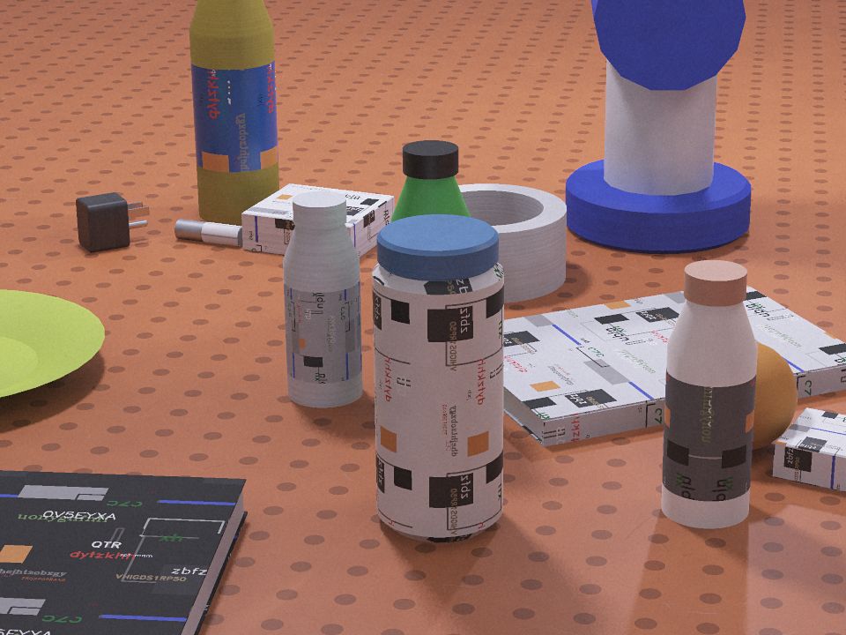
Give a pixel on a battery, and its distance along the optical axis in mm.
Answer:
(209, 232), 1379 mm

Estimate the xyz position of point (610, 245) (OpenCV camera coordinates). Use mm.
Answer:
(130, -50, 1363)

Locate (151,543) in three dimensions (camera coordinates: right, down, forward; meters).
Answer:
(-0.128, 0.106, 0.923)

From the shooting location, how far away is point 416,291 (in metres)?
0.91

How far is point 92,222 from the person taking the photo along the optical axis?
1.36 m

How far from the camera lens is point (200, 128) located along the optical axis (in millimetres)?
1410

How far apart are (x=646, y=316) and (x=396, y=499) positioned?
301 mm

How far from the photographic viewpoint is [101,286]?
130.8cm

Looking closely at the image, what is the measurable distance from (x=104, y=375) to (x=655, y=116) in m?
0.43

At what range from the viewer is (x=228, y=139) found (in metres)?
1.40

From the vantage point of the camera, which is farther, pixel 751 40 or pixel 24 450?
pixel 751 40

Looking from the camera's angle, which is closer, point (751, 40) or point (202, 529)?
point (202, 529)

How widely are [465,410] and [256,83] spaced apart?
0.52 meters

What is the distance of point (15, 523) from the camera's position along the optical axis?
0.94 meters

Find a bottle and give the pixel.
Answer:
[322, 304]

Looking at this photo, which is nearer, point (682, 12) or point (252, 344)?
point (252, 344)

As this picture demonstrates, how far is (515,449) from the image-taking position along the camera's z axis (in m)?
1.06

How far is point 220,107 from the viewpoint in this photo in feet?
4.57

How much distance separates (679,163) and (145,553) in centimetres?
58.1
